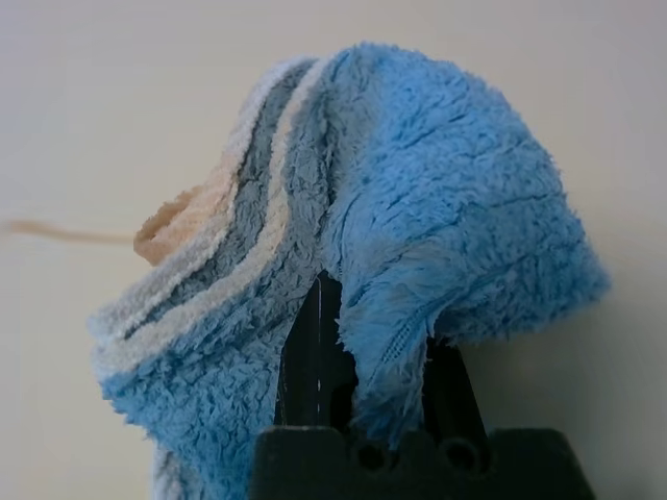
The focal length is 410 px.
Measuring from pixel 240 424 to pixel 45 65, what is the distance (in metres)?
0.200

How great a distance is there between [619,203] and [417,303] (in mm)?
90

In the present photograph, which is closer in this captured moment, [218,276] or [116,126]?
[218,276]

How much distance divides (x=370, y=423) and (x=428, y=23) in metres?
0.149

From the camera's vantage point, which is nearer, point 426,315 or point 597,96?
point 426,315

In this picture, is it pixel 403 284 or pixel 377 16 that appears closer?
pixel 403 284

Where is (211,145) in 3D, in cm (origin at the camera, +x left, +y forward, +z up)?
(4.5, 15.8, 4.0)

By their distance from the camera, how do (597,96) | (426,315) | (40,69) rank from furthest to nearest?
1. (40,69)
2. (597,96)
3. (426,315)

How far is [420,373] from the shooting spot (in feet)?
0.264

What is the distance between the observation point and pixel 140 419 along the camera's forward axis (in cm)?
9.2

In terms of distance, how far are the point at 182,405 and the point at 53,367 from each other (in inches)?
2.93

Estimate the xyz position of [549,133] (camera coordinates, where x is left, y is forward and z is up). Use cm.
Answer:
(-7.5, 13.8, 3.9)

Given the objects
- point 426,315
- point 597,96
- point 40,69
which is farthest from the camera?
point 40,69

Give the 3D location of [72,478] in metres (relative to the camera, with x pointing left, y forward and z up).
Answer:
(0.078, 0.124, -0.070)

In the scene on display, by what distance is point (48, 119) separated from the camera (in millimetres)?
181

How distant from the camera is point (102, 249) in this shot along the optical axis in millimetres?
151

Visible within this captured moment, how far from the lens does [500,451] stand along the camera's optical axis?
0.063 meters

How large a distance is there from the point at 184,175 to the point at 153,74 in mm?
57

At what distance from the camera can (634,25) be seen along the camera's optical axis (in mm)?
143

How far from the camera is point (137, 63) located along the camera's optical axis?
182 millimetres

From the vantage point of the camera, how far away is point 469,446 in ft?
0.211

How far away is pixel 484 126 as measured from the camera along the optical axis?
0.089m

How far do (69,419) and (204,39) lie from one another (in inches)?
6.21
